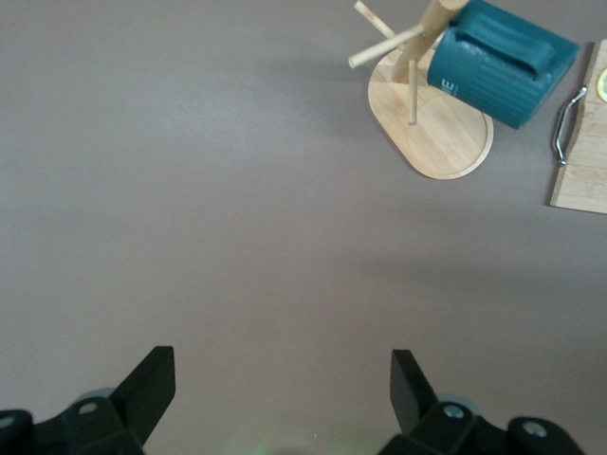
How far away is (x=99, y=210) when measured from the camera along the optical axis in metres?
0.65

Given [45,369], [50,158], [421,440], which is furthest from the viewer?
[45,369]

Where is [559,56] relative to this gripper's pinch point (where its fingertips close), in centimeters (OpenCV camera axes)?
(20.4, -19.6, 11.5)

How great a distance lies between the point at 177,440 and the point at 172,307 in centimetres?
28.5

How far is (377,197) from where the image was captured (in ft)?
1.96

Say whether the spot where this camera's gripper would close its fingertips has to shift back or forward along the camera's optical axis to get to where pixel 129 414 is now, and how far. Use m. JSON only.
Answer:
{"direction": "back", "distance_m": 0.049}

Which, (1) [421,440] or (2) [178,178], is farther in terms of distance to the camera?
(2) [178,178]

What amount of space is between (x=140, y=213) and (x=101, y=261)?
121 millimetres

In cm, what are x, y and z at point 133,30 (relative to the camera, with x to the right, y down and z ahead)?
(-27.6, -32.1, 58.1)

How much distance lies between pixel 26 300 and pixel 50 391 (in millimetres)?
195

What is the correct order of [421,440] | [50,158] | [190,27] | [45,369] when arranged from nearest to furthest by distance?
1. [421,440]
2. [190,27]
3. [50,158]
4. [45,369]

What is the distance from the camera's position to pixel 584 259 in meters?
0.59

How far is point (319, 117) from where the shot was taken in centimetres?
58.2

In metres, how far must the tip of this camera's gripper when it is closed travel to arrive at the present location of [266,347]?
0.53

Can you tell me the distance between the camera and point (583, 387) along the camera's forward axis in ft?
2.06

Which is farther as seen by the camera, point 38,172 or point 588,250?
point 38,172

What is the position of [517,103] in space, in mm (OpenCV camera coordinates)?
(177, -108, 307)

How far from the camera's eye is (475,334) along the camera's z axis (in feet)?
2.06

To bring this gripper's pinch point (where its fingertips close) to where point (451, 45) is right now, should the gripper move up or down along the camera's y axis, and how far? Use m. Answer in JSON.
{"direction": "up", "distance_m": 0.218}

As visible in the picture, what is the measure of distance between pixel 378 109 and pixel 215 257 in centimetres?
36.5

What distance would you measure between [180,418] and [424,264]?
0.55 m

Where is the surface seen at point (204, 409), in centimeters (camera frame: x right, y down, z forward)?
(-19.8, 34.4, 70.8)

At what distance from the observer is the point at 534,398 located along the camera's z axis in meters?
0.64

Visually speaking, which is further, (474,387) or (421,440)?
(474,387)

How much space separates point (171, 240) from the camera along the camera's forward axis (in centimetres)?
64.4

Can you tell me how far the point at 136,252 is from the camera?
655mm

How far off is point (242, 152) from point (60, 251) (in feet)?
1.28
